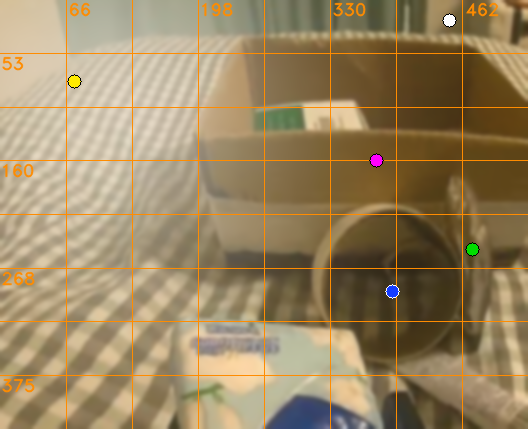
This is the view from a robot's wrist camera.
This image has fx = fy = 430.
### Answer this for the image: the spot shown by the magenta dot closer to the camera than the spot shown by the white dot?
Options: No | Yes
Yes

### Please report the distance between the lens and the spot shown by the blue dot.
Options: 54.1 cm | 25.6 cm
25.6 cm

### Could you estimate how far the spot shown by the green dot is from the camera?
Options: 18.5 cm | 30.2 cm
18.5 cm

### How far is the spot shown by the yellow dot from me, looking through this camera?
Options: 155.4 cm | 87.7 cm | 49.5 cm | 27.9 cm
49.5 cm

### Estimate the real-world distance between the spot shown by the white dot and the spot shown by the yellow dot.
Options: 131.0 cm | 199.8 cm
199.8 cm

